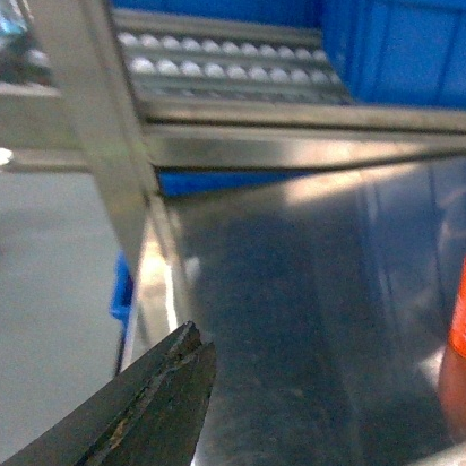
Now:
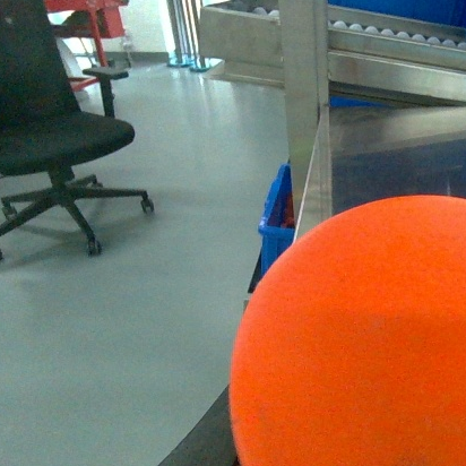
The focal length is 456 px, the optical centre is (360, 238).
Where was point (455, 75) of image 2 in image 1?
[306, 139]
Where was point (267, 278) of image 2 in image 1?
moved
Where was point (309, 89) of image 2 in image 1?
[128, 181]
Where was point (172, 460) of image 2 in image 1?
on the gripper
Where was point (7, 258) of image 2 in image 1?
out of view
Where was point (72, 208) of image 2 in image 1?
out of view
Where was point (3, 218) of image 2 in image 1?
out of view
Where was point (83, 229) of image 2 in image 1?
out of view
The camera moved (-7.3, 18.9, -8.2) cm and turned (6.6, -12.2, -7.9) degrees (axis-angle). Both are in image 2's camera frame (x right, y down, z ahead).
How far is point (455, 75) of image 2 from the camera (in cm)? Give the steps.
Same point in image 1: (306, 139)
Lens distortion: small
With the camera's turn undone = (306, 139) rotated by (-6.6, 12.2, 7.9) degrees = (414, 193)
Shift in y = 193 - 75 = 118 px
Pixels from centre = 193 - 238 = -45 px
Depth = (focal length · move down - pixels from centre · move ahead) / shift = (456 · 18.9 - (-45) · (-8.2)) / 118 = (8618.4 - 369) / 118 = 8249.4 / 118 = 69.9 cm
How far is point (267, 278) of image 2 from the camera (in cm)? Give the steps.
Same point in image 1: it moved, so can't triangulate
Estimated depth ≈ 7.7 cm
